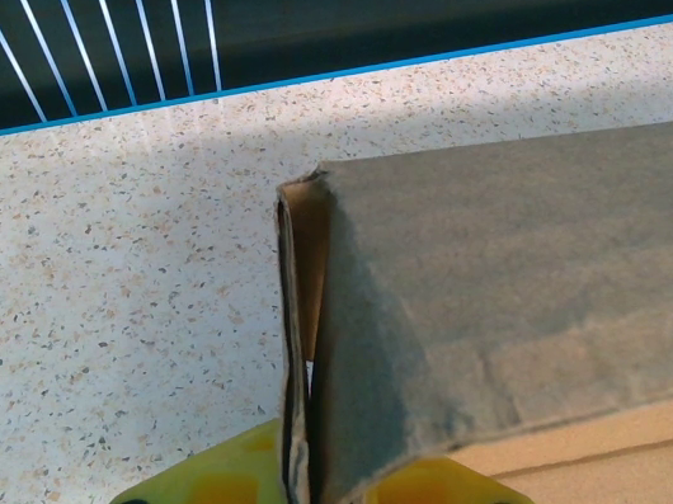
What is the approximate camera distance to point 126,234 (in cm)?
24.8

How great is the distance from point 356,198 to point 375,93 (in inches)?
10.55

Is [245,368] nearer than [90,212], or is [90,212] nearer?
[245,368]

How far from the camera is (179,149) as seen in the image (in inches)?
11.09

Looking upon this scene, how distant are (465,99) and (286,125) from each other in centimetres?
11.9

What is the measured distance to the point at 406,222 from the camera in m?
0.067

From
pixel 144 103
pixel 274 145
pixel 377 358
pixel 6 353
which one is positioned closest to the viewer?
pixel 377 358

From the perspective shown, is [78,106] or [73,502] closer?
[73,502]

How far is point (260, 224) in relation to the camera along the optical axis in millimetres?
260

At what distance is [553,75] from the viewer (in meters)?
0.348

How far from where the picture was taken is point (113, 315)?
0.735ft

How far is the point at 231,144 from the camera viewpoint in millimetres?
287

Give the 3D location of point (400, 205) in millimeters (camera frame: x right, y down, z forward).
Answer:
(9, -7, 70)

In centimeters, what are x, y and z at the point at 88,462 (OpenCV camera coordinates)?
(-10.0, 8.5, 19.0)

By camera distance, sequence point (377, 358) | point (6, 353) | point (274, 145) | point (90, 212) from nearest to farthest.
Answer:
point (377, 358) → point (6, 353) → point (90, 212) → point (274, 145)

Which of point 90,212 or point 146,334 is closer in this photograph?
point 146,334

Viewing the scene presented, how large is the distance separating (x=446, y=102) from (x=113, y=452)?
27.3 centimetres

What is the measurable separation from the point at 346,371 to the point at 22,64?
0.967 feet

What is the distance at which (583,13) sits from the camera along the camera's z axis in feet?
1.282

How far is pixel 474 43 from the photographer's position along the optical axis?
37.6cm

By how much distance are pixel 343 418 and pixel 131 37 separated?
0.285 m

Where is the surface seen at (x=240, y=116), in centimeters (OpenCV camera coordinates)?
(-5.8, -8.2, 30.0)

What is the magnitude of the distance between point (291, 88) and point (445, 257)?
0.915ft
